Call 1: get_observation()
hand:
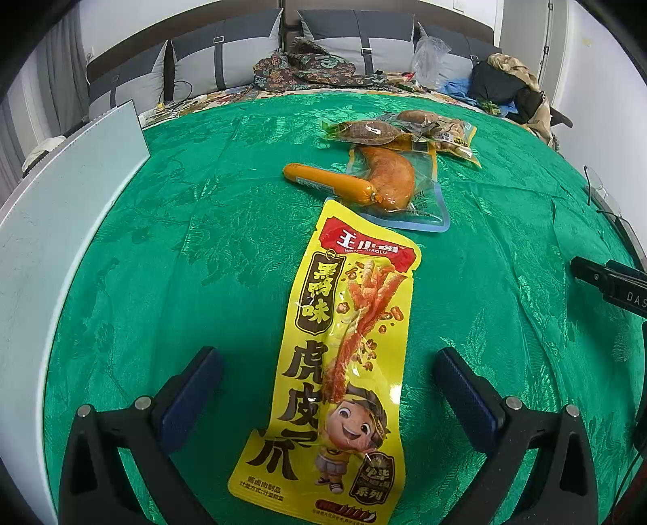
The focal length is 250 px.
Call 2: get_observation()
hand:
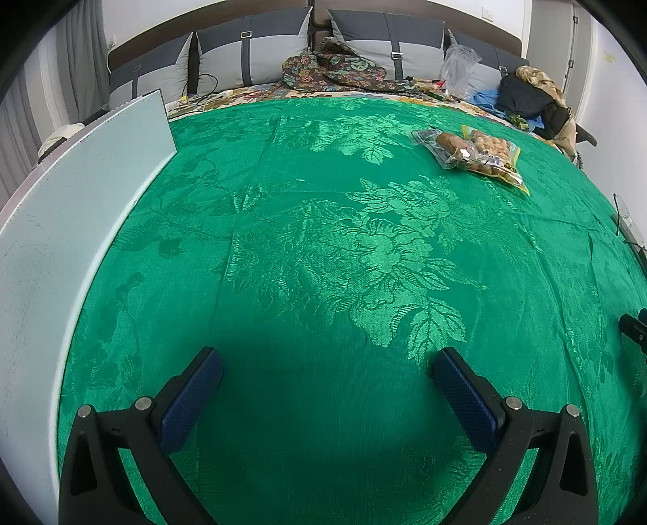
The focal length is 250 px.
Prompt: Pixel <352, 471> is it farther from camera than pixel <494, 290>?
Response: no

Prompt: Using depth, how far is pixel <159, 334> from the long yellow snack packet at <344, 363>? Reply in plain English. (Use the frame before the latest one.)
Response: roughly 0.105 meters

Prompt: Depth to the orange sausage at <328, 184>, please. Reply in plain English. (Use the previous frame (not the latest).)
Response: Maybe 0.162 meters.

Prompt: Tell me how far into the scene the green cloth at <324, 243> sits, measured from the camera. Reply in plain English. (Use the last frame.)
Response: Depth: 0.156 meters.

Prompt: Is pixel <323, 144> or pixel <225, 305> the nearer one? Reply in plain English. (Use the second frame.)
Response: Pixel <225, 305> is closer to the camera.

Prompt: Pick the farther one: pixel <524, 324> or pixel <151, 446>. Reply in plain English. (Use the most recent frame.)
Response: Pixel <524, 324> is further away.

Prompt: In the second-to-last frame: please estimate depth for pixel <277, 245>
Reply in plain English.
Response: Roughly 0.154 meters.

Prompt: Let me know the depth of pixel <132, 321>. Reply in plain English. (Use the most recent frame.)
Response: Pixel <132, 321> sits about 0.121 meters away.

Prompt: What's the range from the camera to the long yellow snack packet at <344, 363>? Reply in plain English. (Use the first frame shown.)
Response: Roughly 0.093 meters from the viewpoint.

